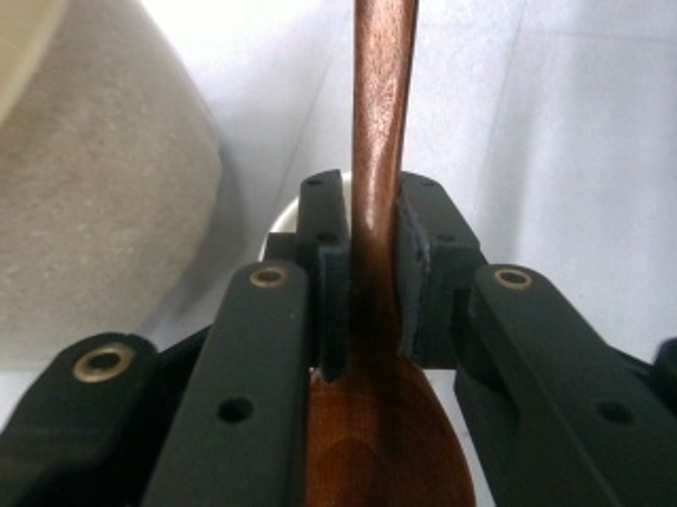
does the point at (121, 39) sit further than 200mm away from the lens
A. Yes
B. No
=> B. No
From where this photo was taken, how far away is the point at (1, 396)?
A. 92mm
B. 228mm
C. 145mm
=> B. 228mm
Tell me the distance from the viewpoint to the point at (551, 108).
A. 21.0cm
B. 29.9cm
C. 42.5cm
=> A. 21.0cm
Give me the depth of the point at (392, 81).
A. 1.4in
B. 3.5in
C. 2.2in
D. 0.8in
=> B. 3.5in
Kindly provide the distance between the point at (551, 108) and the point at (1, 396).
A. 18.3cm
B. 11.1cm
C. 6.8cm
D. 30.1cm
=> D. 30.1cm
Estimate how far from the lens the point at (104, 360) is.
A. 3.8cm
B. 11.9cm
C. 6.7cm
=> C. 6.7cm
